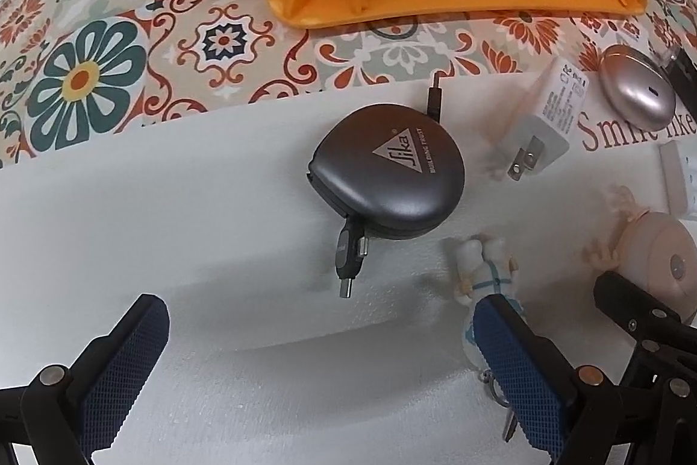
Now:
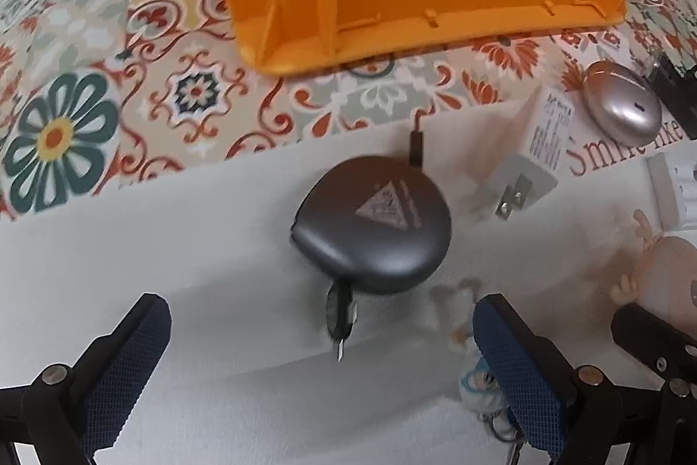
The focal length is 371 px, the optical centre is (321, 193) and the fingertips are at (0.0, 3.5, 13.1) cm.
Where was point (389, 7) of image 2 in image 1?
out of view
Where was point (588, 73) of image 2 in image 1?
[605, 55]
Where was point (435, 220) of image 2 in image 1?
[449, 167]
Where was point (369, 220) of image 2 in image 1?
[385, 159]
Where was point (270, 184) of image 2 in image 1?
[291, 127]
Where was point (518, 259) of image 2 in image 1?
[528, 221]
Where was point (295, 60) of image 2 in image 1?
[322, 15]
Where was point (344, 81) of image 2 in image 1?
[368, 39]
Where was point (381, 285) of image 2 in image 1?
[392, 225]
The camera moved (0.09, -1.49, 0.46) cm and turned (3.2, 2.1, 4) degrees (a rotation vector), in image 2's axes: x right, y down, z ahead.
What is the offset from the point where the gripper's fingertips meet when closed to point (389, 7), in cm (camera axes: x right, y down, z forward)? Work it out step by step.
Same point in image 1: out of view, so can't triangulate
Depth by eye ≈ 16.6 cm
Right of the camera ≈ 3.4 cm
Down from the camera ≈ -9.2 cm
Offset = (right, down, depth) - fingertips = (3.4, -9.2, 16.6) - (0.0, 3.5, 13.1) = (3.4, -12.7, 3.5) cm
Is that point where the fingertips would close? no
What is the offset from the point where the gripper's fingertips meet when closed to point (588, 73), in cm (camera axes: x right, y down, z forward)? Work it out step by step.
Same point in image 1: (605, 55)
Lens distortion: too large to triangulate
Depth by eye ≈ 16.7 cm
Right of the camera ≈ 15.6 cm
Down from the camera ≈ -7.0 cm
Offset = (right, down, depth) - fingertips = (15.6, -7.0, 16.7) - (0.0, 3.5, 13.1) = (15.6, -10.5, 3.6) cm
Is that point where the fingertips would close? no
